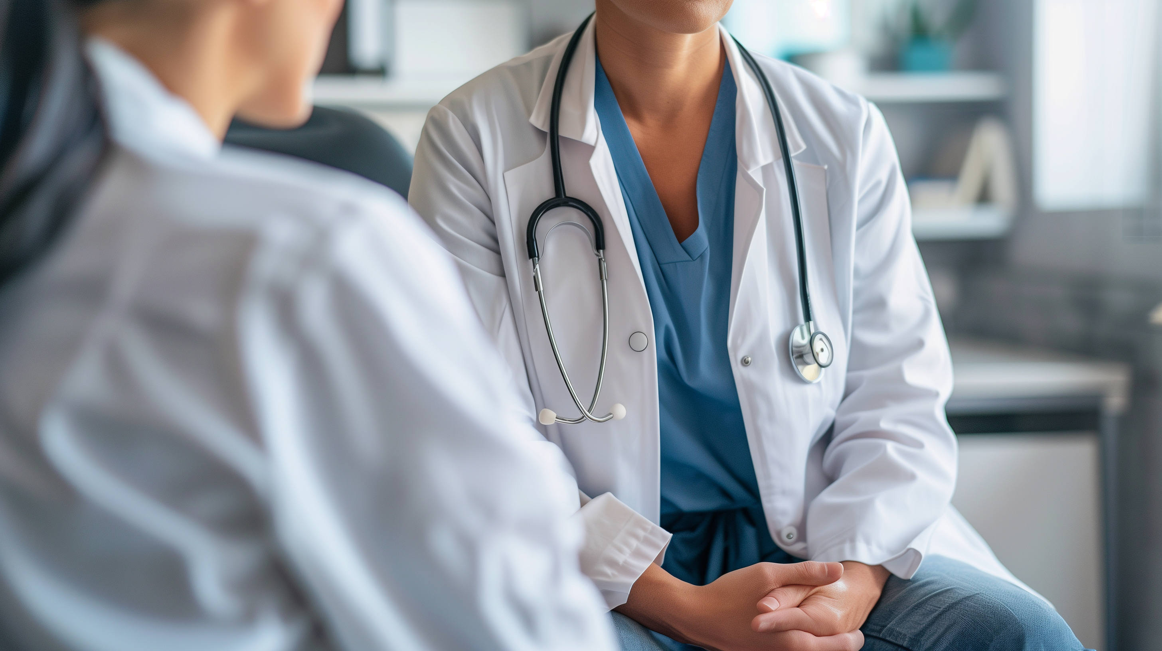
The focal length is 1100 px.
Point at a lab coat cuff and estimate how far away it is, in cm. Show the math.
Location: (617, 547)
Opposite edges: (611, 493), (624, 602)
Apparent size = √((624 - 611)² + (602 - 493)²) = 110 px
Physical size ≈ 9.4 cm
Depth = focal length · physical size / apparent size = 1100 · 9.4 / 110 = 94.0 cm
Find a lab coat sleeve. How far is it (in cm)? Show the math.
Location: (488, 291)
Opposite edges: (429, 113), (627, 594)
Apparent size = √((627 - 429)² + (594 - 113)²) = 520 px
Physical size ≈ 47.6 cm
Depth = focal length · physical size / apparent size = 1100 · 47.6 / 520 = 100.7 cm
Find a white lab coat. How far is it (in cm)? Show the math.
Location: (795, 428)
Opposite edges: (442, 102), (1009, 577)
Apparent size = √((1009 - 442)² + (577 - 102)²) = 740 px
Physical size ≈ 68.3 cm
Depth = focal length · physical size / apparent size = 1100 · 68.3 / 740 = 101.5 cm
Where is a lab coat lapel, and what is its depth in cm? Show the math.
Location: (754, 162)
Opposite edges: (729, 34), (731, 322)
Apparent size = √((731 - 729)² + (322 - 34)²) = 288 px
Physical size ≈ 27.2 cm
Depth = focal length · physical size / apparent size = 1100 · 27.2 / 288 = 103.9 cm
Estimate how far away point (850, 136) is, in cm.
104.5
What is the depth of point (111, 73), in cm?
58.9
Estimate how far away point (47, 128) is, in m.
0.57
